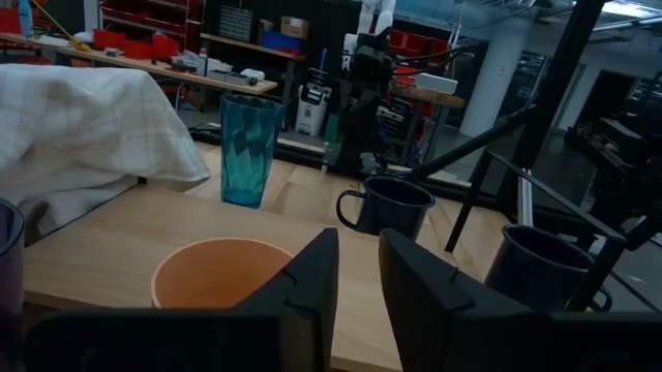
tool tip to the orange cup @ (x=214, y=270) along axis: 8 cm.
the orange cup @ (x=214, y=270) L-R distance from jaws: 8 cm left.
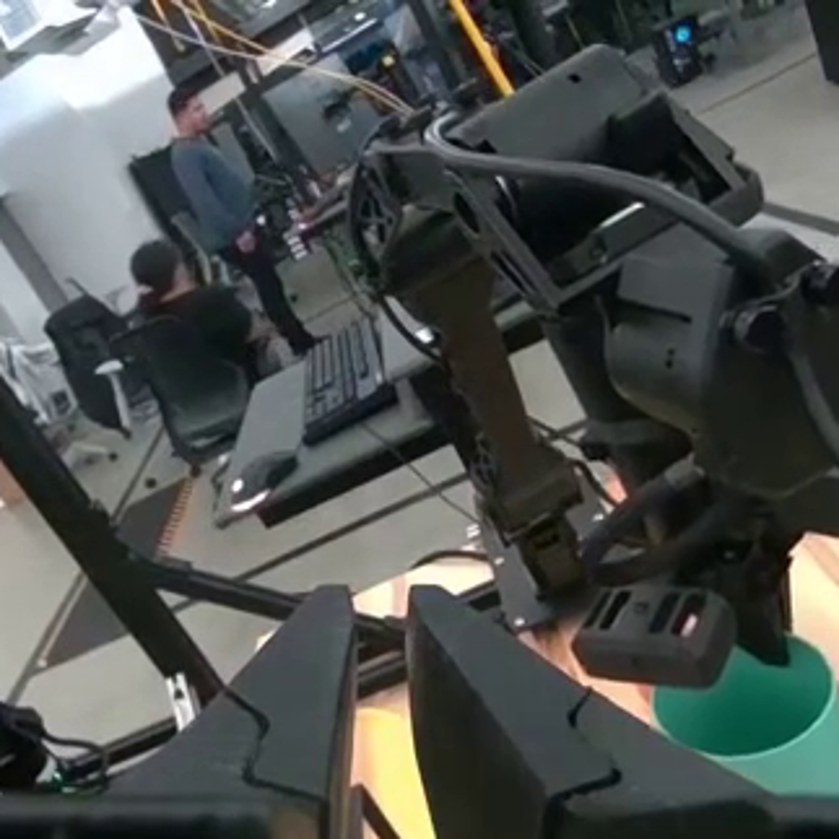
tool tip to the teal cup @ (x=764, y=723) along axis: 25 cm.
the teal cup @ (x=764, y=723) L-R distance from jaws: 21 cm right.
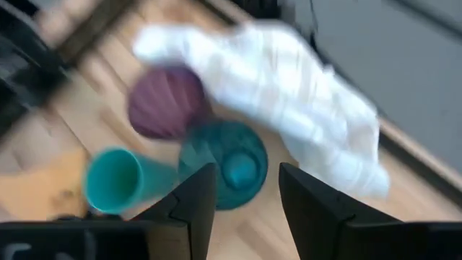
tool tip to the teal cup @ (x=128, y=179) along axis: 20 cm.
the teal cup @ (x=128, y=179) L-R distance from jaws: 16 cm left.
